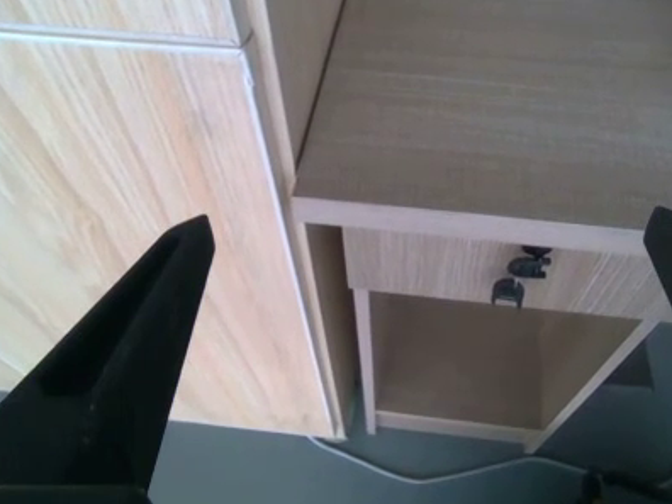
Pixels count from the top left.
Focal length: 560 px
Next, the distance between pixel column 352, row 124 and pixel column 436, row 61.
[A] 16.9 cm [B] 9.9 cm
B
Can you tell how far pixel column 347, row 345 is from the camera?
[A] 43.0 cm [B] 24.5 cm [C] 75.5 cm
C
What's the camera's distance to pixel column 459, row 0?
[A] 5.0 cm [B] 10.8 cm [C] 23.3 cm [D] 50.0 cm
D
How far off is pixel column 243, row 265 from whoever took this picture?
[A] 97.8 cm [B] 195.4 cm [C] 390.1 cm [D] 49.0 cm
D
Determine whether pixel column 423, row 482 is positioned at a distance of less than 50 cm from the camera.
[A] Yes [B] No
B
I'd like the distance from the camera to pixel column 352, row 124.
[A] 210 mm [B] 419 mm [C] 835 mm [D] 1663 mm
B
